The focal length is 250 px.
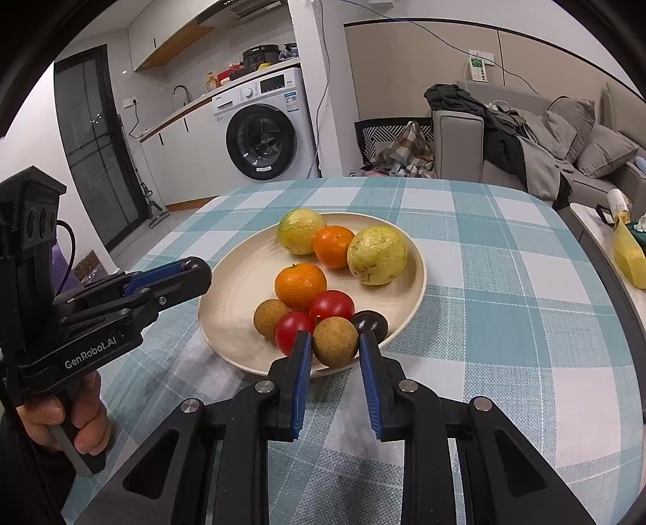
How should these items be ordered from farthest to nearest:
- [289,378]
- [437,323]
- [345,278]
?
[345,278]
[437,323]
[289,378]

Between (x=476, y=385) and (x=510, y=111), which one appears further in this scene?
(x=510, y=111)

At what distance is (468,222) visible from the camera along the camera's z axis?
0.956 feet

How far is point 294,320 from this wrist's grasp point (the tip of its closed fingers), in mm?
48

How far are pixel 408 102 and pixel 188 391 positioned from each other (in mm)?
2041

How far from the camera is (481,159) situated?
0.863 meters

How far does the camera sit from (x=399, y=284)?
0.715 feet

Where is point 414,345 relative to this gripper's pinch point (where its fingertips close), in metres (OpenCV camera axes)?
(0.060, 0.014, 0.048)

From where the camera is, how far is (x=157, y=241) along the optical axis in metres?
1.779

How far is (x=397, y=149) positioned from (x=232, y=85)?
1245 millimetres

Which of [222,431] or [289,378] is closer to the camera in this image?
[222,431]

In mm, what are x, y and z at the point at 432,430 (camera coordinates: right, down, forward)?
(27, 42, 55)

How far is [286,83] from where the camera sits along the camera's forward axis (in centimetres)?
105.8

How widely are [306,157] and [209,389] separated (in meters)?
1.481

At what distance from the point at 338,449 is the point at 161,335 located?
21.5cm

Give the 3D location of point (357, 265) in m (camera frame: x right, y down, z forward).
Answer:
(0.019, -0.011, 0.201)

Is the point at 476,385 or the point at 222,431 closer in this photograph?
the point at 222,431

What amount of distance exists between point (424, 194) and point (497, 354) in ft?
0.967

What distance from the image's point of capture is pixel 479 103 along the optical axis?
2.478 feet

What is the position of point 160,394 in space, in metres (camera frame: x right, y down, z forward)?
(-0.159, 0.106, 0.166)

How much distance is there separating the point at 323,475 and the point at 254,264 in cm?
22.6

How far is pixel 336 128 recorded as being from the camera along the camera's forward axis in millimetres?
1263

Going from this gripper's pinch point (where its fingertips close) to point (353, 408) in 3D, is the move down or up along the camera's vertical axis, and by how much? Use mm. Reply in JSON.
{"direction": "down", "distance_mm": 49}

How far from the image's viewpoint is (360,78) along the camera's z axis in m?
1.436

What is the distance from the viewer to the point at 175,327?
22.2cm

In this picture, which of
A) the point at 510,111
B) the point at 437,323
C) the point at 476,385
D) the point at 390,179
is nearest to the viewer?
the point at 476,385

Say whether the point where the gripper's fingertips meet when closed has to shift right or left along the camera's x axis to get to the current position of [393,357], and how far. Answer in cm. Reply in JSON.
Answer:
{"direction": "right", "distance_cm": 4.2}
